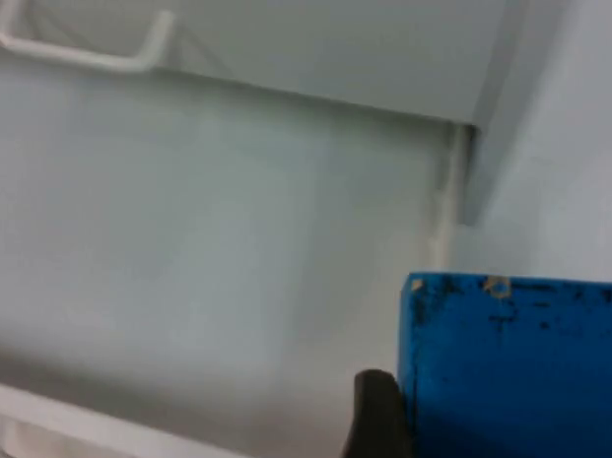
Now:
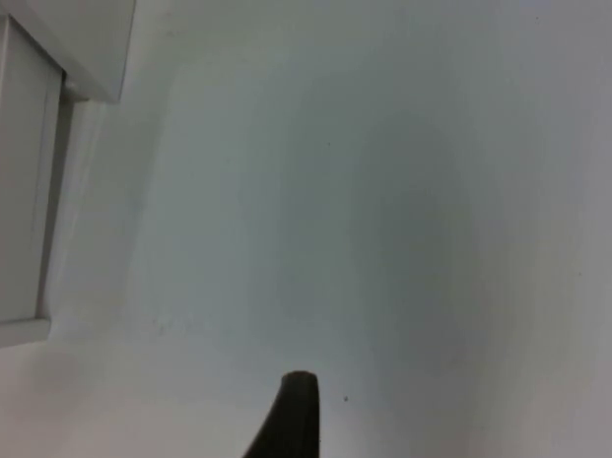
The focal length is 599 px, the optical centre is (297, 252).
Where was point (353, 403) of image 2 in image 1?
out of view
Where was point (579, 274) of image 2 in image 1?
out of view
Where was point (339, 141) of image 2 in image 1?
out of view
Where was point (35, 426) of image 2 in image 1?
out of view
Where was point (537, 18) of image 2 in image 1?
out of view
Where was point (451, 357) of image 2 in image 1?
out of view
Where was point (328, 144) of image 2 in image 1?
out of view
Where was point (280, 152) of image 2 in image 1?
out of view
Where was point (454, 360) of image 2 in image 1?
out of view
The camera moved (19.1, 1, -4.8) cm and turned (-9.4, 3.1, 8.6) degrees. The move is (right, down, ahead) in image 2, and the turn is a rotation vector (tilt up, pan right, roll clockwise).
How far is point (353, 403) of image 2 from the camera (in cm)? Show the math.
In image 1: out of view, so can't triangulate
Depth by eye ≈ 33.3 cm
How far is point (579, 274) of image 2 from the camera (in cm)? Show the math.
In image 1: out of view, so can't triangulate
Depth by eye ≈ 33.8 cm
